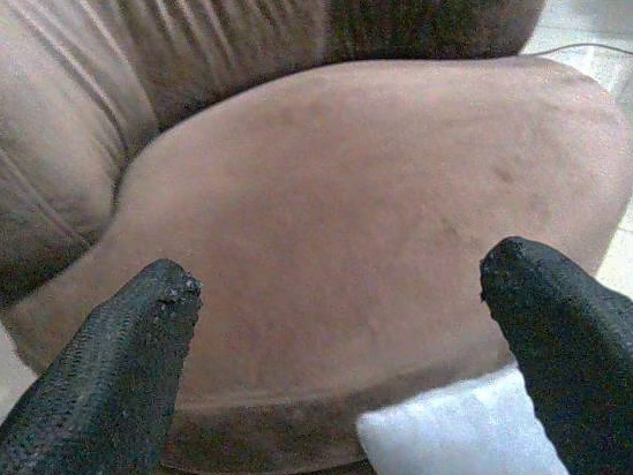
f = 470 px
The camera depth at the point at x=389, y=356 is 37.1cm.
Seen from the camera, the point at x=624, y=316 lies at a depth of 7.1cm.
The distance of the point at x=363, y=155 from the point at x=624, y=316 is about 42.4cm.
The distance from the camera to the point at x=268, y=318 is 38.0cm.
From the viewpoint of this photo, the point at x=201, y=171 is 52.3cm away.
The distance between the lens and the point at x=620, y=209 is 48.2cm.
